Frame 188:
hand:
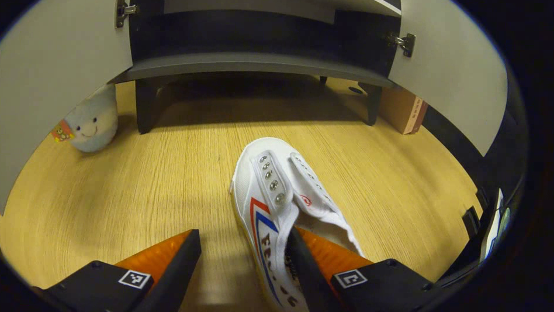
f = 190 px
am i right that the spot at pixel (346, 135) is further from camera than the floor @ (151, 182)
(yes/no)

yes

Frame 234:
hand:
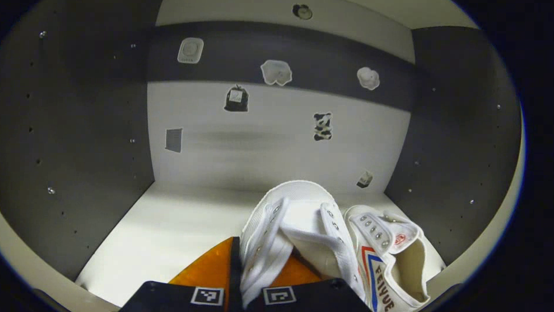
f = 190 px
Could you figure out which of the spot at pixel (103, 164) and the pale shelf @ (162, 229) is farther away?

It would be the pale shelf @ (162, 229).

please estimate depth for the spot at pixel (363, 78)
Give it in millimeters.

It's roughly 246 millimetres from the lens.

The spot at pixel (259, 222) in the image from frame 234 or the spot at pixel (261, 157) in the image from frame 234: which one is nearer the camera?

The spot at pixel (259, 222) in the image from frame 234.

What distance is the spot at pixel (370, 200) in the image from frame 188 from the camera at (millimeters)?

Close to 234 millimetres.

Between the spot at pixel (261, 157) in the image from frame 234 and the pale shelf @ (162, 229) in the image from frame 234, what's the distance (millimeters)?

191 millimetres or so.

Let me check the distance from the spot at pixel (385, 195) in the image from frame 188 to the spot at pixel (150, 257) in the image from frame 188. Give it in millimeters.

Roughly 293 millimetres.

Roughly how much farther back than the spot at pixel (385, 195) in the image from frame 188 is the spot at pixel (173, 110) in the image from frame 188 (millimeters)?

I'd say 56 millimetres.

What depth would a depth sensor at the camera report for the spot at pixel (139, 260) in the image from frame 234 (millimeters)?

About 138 millimetres from the camera.

